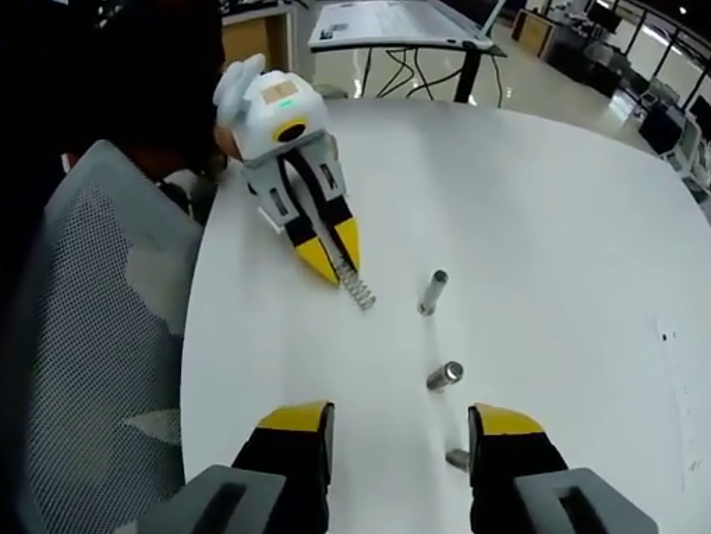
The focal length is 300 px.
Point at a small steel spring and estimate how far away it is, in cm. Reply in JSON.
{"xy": [357, 287], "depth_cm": 26.9}
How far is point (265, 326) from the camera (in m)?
0.25
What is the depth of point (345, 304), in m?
0.27
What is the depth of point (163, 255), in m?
0.24
